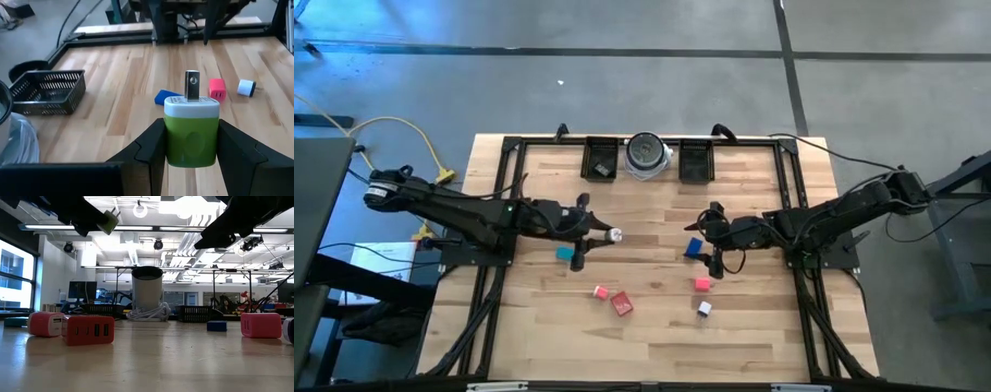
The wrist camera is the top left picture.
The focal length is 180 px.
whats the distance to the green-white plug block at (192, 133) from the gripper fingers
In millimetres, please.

About 23mm.

